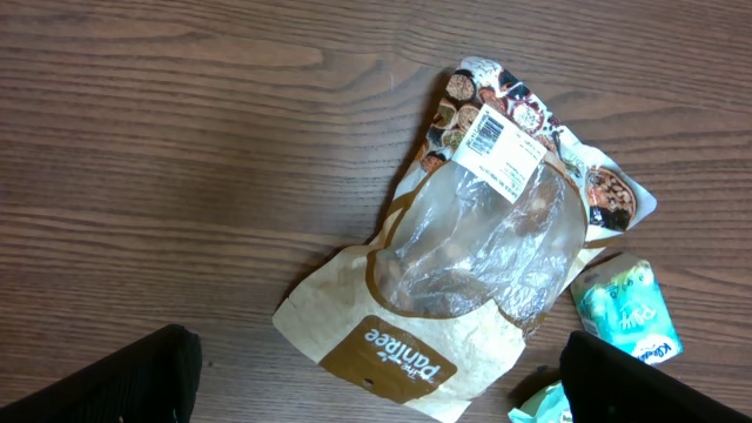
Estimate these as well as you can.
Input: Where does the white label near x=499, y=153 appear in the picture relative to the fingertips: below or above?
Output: Above.
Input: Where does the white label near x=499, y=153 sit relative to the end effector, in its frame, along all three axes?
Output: Right by 70mm, up by 7mm, forward by 139mm.
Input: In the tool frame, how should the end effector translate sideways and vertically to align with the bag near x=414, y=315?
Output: Right by 22mm, down by 79mm.
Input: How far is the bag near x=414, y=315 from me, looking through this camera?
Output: 221mm.
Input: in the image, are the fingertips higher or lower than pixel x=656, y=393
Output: Higher.
